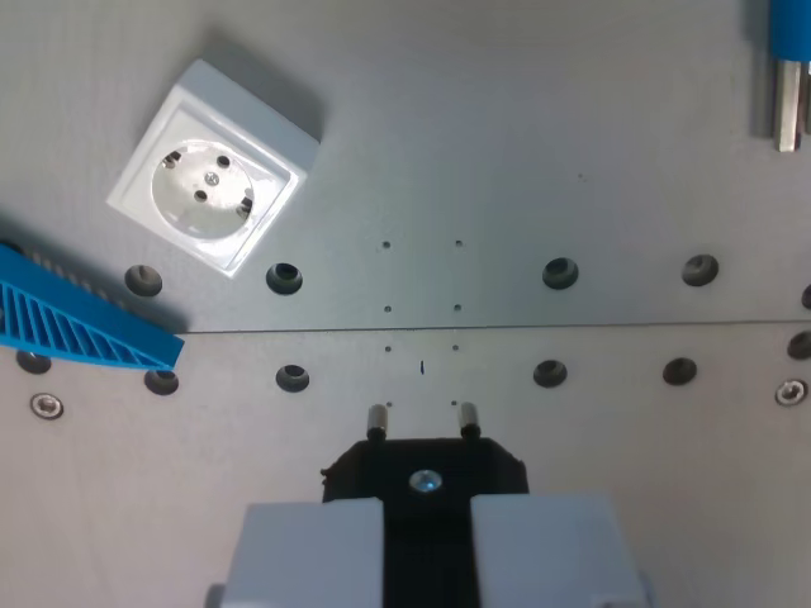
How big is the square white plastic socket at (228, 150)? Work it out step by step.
Physical size ≈ 7.1 cm
Edges: (171, 241), (259, 101)
Size in the image = sqrt((259 - 171)^2 + (241 - 101)^2) = 165 px
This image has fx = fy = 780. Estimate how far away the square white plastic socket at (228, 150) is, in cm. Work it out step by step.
Distance = focal length * physical size / size in the image = 780 * 7.1 / 165 = 33.6 cm
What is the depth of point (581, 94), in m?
0.349
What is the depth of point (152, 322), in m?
0.399
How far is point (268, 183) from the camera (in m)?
0.313
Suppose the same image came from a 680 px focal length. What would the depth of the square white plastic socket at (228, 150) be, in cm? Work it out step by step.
Distance = focal length * physical size / size in the image = 680 * 7.1 / 165 = 29.3 cm
